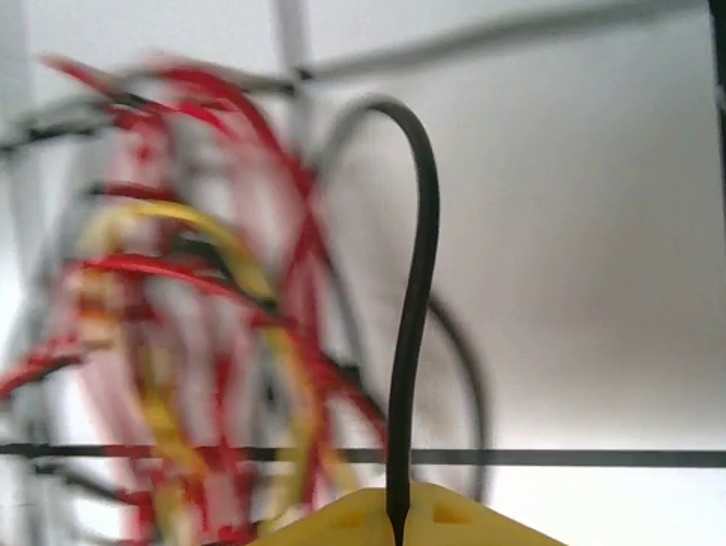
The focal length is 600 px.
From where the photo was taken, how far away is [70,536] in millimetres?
194

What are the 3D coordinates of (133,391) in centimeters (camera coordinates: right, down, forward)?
(-6.6, 3.4, 17.0)

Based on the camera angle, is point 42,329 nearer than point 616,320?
No

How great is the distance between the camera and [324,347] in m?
0.159

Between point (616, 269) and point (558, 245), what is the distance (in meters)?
0.014

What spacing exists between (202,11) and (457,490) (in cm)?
14.6

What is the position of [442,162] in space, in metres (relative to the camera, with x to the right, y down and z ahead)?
(0.019, -0.027, 0.147)

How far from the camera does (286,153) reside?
6.36 inches

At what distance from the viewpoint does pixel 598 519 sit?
13.5 cm

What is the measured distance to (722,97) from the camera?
0.410 ft

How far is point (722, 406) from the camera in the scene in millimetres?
126

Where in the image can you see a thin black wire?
(424, 222)

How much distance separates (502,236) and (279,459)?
8.6 centimetres

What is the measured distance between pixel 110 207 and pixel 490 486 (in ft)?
0.444

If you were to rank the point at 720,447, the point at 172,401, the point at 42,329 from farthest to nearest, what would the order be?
the point at 42,329, the point at 172,401, the point at 720,447

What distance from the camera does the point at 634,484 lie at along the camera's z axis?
0.434ft

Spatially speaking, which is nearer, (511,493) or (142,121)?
(511,493)

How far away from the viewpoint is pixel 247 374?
167mm
